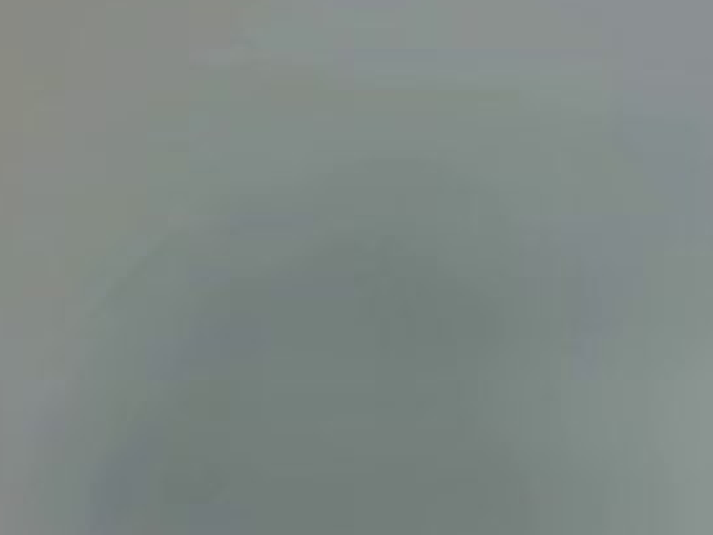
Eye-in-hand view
The camera sees pixel (548, 171) at a depth of 0.501 metres.
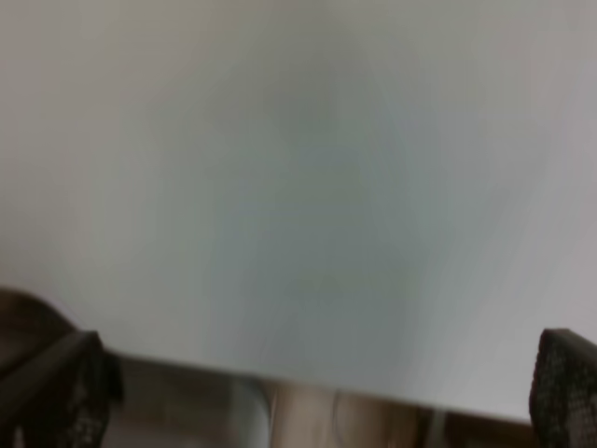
The camera sees pixel (320, 313) at a depth of 0.285 metres.
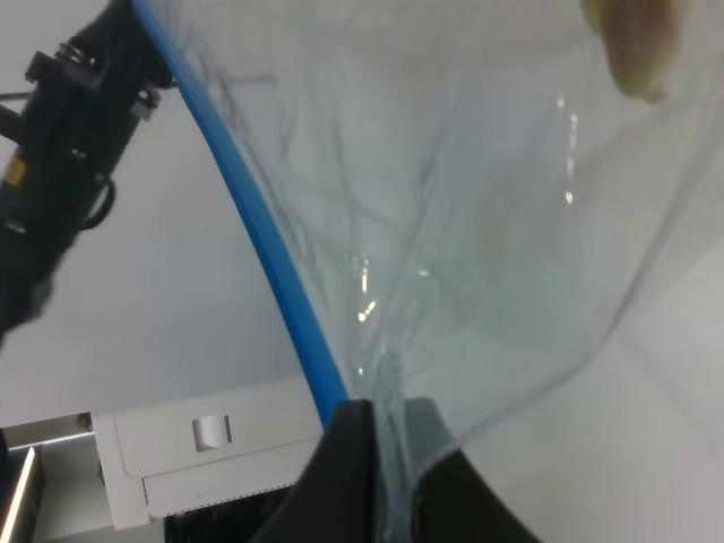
The camera sees pixel (210, 378) at a depth of 0.755 metres.
